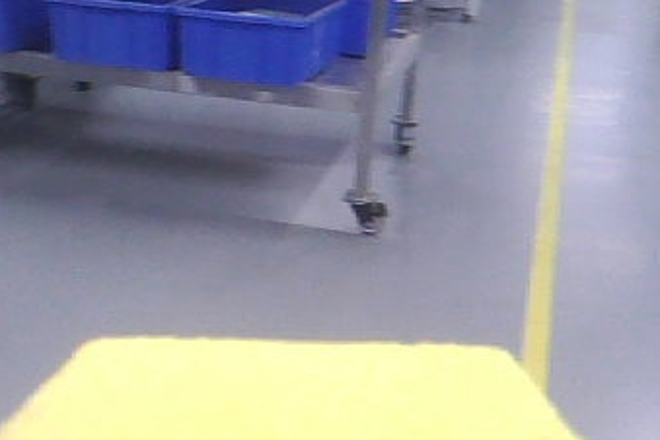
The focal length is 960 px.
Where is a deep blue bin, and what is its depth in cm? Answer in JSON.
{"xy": [242, 34], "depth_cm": 234.4}
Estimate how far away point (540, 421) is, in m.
0.090
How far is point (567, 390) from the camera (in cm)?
190.9
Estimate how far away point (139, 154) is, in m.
3.045
